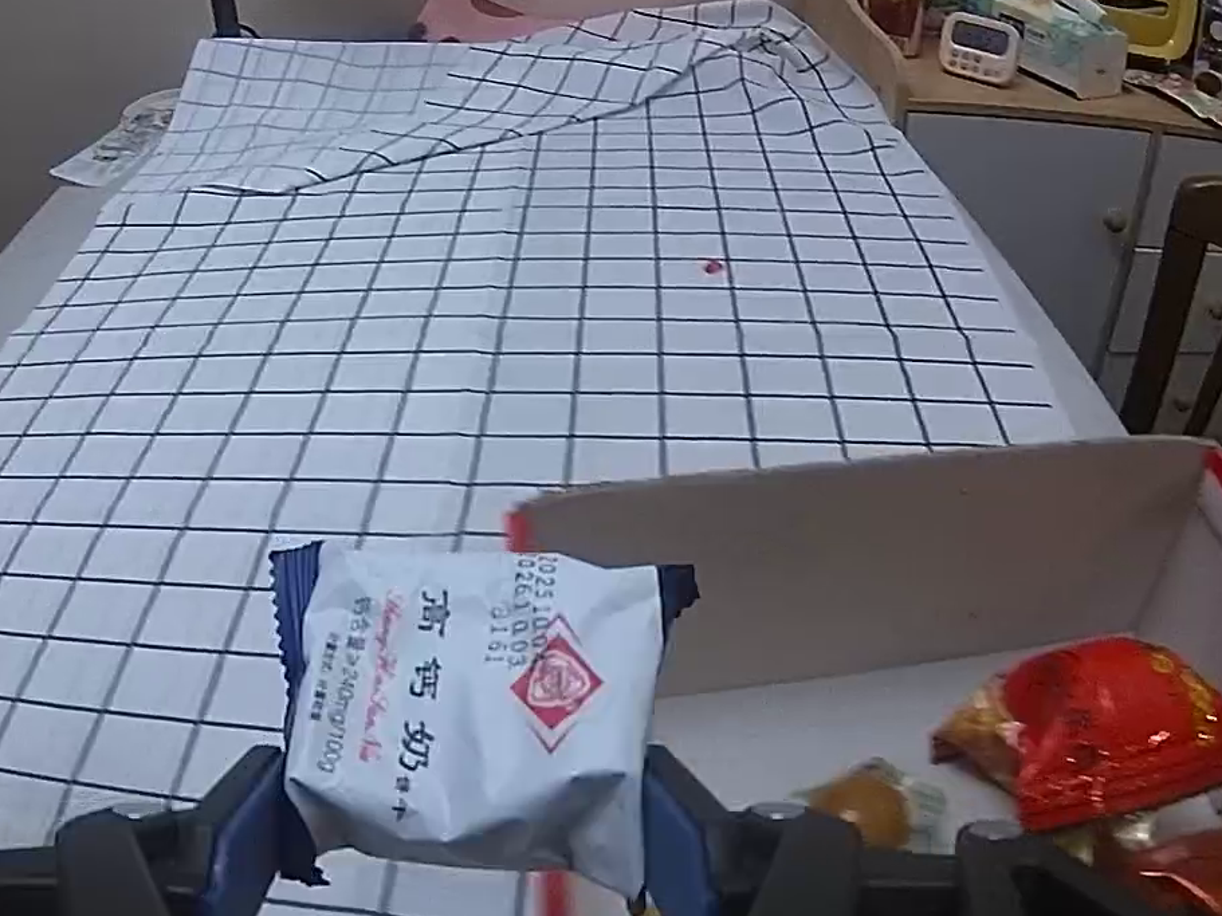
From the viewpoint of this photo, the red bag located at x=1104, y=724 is 27.1 cm away.
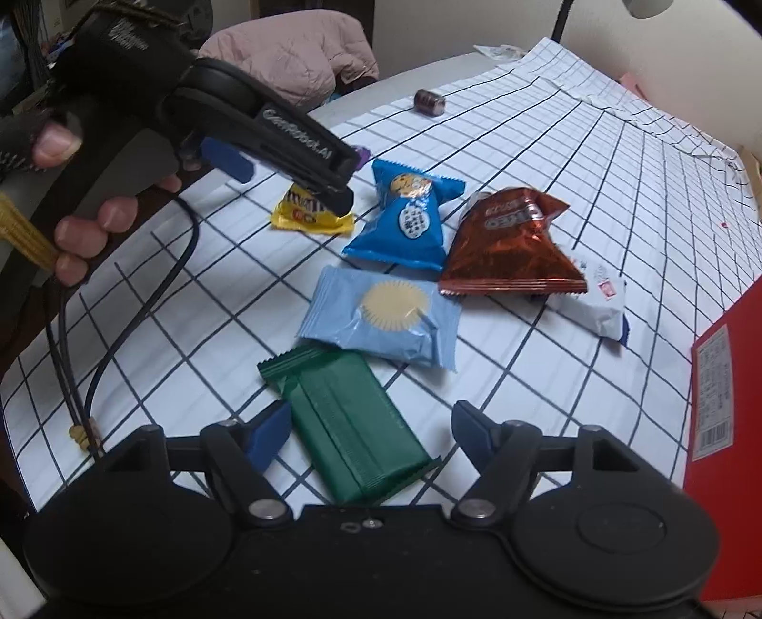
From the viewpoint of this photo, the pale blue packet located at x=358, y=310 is 18.9 cm away.
